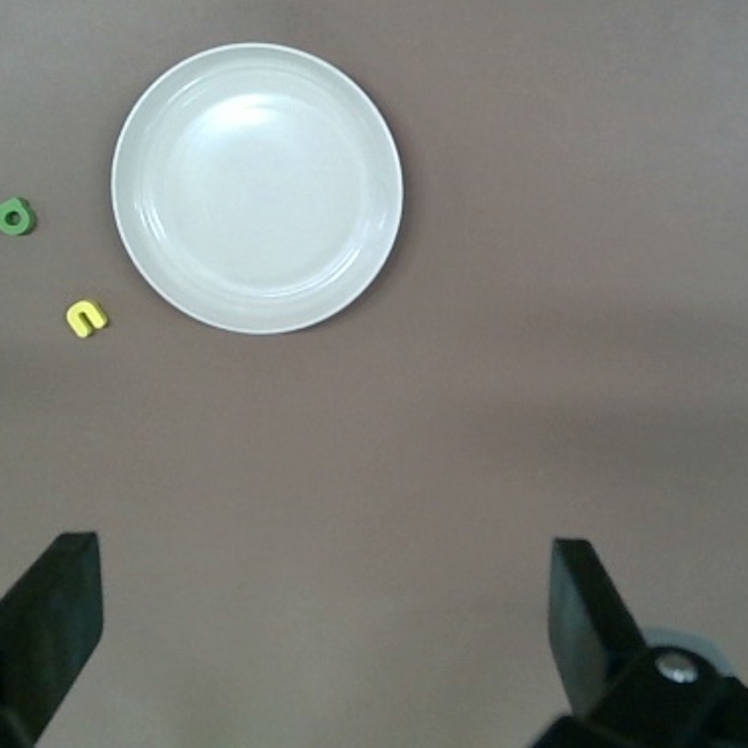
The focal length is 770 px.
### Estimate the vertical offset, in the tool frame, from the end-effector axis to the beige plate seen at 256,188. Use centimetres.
Move 7.7 cm up.

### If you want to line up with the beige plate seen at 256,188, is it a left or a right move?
Left for the beige plate seen at 256,188.

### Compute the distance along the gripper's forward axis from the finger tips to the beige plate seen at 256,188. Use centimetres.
Approx. 39.0 cm.

